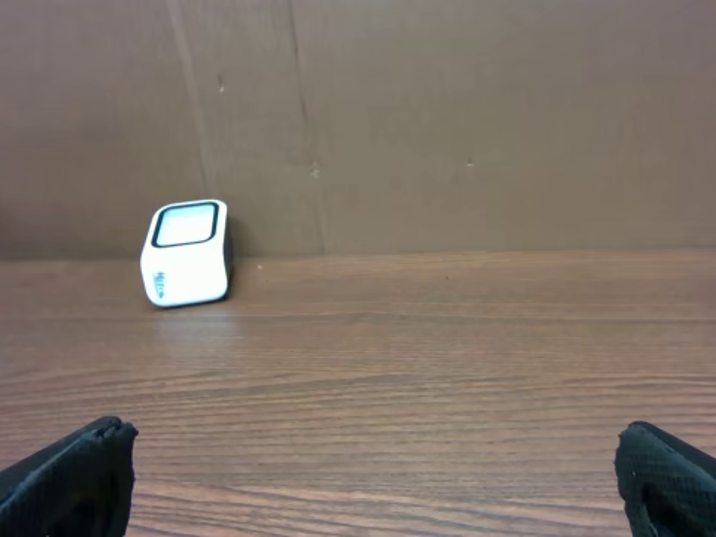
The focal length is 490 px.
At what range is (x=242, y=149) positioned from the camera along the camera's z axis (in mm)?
623

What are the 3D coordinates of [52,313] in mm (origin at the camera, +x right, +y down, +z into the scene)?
(-356, 53, 584)

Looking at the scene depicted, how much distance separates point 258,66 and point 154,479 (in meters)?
0.450

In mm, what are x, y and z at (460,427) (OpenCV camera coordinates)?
(75, 116, 348)

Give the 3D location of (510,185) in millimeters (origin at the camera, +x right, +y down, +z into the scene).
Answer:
(188, -101, 581)

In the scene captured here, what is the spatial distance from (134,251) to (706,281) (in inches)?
29.00

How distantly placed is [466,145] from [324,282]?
0.236 metres

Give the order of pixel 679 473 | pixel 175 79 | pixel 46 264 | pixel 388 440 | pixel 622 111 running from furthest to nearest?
pixel 46 264, pixel 175 79, pixel 622 111, pixel 388 440, pixel 679 473

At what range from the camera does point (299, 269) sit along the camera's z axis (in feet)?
2.072

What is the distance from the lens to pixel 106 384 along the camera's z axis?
0.445 m

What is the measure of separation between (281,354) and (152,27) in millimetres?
416

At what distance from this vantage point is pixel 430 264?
1.974 ft

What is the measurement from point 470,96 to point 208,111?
32.0 cm

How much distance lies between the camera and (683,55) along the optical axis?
0.487 meters

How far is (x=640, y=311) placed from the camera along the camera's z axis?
461 mm

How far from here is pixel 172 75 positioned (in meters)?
0.597

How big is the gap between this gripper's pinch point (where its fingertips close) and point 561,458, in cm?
27.0

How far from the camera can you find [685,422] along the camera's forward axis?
0.327 m

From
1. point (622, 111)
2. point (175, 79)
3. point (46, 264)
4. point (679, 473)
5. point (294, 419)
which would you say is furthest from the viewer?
point (46, 264)

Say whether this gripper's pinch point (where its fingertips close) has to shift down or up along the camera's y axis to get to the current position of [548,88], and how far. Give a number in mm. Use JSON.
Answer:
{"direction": "up", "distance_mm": 235}

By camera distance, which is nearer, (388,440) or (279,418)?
(388,440)

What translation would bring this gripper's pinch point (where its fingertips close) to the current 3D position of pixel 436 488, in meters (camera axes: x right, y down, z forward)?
(0.045, 0.105, 0.210)

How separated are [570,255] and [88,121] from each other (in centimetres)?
64.1

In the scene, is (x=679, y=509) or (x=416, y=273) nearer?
(x=679, y=509)

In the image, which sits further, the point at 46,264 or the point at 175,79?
the point at 46,264

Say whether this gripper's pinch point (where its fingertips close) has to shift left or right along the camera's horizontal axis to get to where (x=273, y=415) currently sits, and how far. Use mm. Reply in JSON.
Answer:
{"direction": "left", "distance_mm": 71}

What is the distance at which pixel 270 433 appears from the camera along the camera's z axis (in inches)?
14.41
